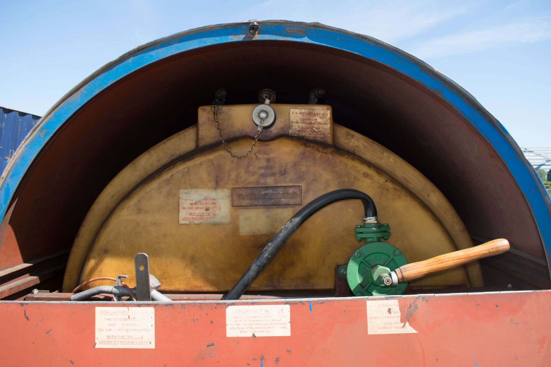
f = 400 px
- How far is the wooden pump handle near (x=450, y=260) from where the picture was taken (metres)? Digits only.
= 0.99
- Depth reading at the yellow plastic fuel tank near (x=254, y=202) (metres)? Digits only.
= 1.21
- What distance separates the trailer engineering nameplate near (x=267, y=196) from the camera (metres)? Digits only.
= 1.22
